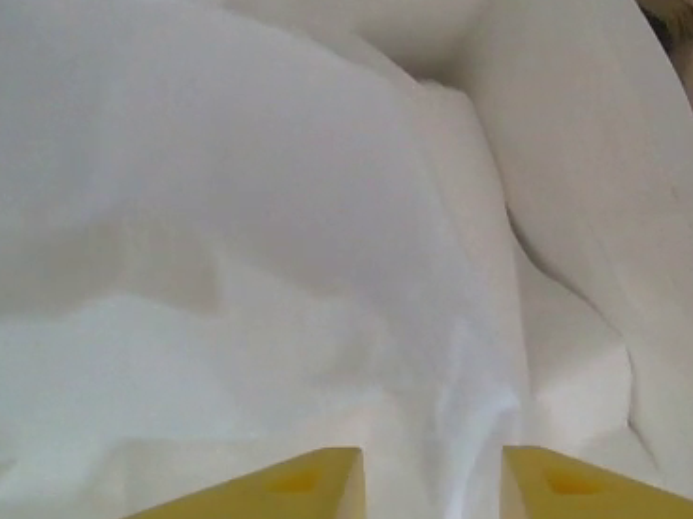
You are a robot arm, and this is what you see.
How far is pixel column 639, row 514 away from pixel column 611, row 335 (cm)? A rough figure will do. 12 centimeters
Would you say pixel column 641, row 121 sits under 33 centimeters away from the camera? yes
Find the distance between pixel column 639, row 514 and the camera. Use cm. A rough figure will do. 7 centimeters
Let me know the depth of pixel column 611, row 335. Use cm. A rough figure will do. 19 centimeters
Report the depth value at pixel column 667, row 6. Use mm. 316 millimeters
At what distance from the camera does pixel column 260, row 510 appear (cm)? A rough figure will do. 8 centimeters
